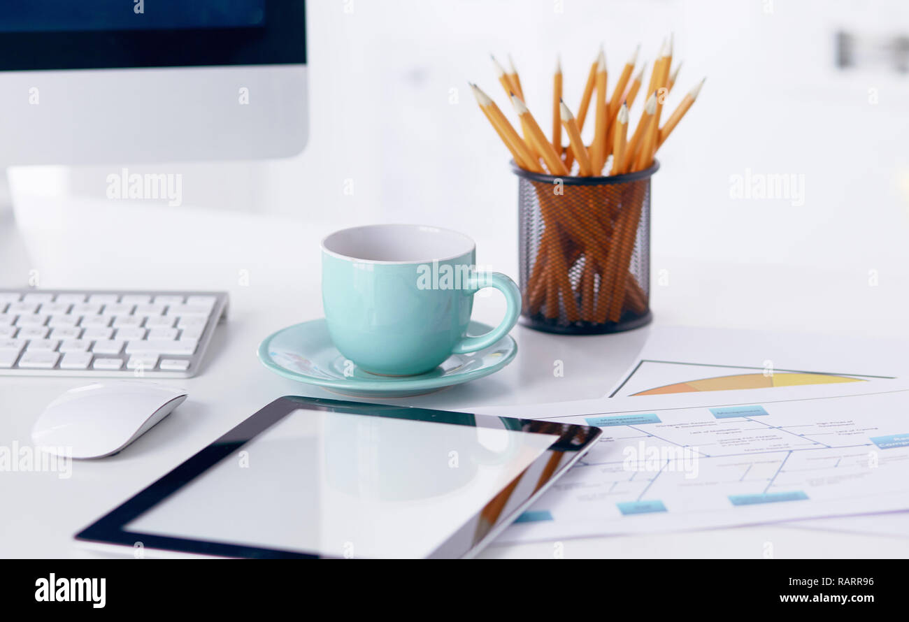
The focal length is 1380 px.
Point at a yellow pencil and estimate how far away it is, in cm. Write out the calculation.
Position in the image: (600, 117)
Edge pixels: (597, 175), (602, 49)
Size in the image = √((602 - 597)² + (175 - 49)²) = 126 px
Physical size ≈ 7.8 cm
Distance = focal length × physical size / size in the image = 1380 × 7.8 / 126 = 85.4 cm
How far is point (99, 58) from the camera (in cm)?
90.8
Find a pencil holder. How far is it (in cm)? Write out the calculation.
Position in the image: (584, 251)
Edge pixels: (582, 178), (584, 333)
Size in the image = √((584 - 582)² + (333 - 178)²) = 155 px
Physical size ≈ 9.9 cm
Distance = focal length × physical size / size in the image = 1380 × 9.9 / 155 = 88.1 cm
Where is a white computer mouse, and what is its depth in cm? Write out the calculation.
Position in the image: (103, 418)
Edge pixels: (32, 437), (184, 394)
Size in the image = √((184 - 32)² + (437 - 394)²) = 158 px
Physical size ≈ 8.3 cm
Distance = focal length × physical size / size in the image = 1380 × 8.3 / 158 = 72.5 cm
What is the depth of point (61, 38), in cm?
89.7
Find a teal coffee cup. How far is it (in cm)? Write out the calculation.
Position in the image: (405, 297)
Edge pixels: (321, 284), (520, 312)
Size in the image = √((520 - 321)² + (312 - 284)²) = 201 px
Physical size ≈ 11.4 cm
Distance = focal length × physical size / size in the image = 1380 × 11.4 / 201 = 78.3 cm
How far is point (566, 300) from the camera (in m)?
0.889
